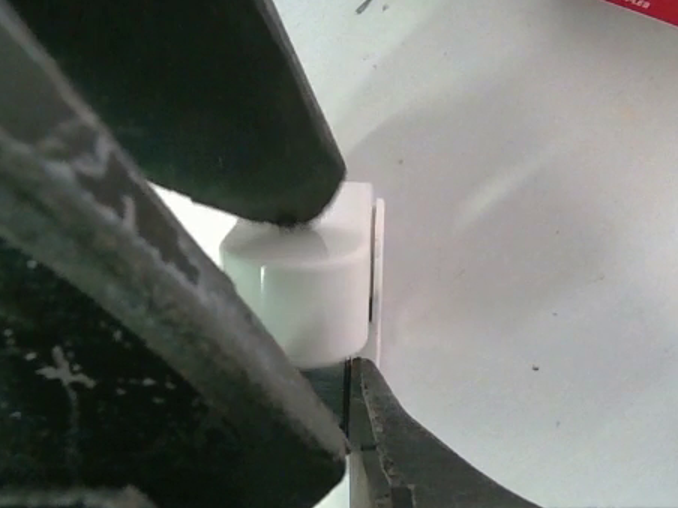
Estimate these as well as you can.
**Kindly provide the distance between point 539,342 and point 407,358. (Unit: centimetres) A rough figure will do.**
3 cm

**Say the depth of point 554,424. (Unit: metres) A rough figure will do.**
0.16 m

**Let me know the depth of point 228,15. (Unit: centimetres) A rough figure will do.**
7 cm

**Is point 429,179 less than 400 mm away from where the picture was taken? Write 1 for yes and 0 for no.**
1

